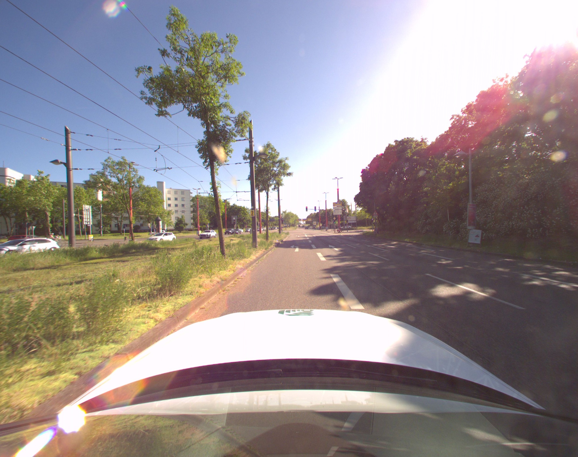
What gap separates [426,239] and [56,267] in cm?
2424

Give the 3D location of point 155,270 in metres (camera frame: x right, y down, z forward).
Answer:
(-4.02, 1.24, 6.34)

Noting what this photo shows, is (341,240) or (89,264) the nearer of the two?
(89,264)

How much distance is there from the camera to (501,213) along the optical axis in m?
16.1

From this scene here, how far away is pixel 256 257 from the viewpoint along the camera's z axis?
10158 millimetres

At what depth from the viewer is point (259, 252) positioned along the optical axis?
1149cm

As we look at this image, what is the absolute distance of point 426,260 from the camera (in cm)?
963

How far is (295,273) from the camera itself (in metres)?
7.15

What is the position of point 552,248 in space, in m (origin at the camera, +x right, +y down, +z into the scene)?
(13.15, 1.08, 10.99)

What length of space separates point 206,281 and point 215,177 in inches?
165

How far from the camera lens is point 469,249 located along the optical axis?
42.3ft

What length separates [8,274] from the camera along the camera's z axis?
7.16 meters

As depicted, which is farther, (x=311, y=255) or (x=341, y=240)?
(x=341, y=240)

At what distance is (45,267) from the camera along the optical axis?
8255 millimetres

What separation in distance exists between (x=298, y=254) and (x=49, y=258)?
1156 centimetres

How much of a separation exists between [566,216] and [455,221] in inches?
262

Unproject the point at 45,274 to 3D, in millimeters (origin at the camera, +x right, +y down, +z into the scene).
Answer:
(-7609, 1442, 6637)

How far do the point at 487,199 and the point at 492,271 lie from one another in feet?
46.9

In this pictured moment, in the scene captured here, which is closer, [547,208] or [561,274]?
[561,274]

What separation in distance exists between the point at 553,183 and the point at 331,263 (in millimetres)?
15133

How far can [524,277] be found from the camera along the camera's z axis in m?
6.33

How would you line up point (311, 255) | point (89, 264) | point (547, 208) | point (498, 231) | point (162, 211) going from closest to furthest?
point (89, 264) < point (311, 255) < point (547, 208) < point (498, 231) < point (162, 211)

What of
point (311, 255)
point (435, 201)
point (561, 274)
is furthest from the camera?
point (435, 201)
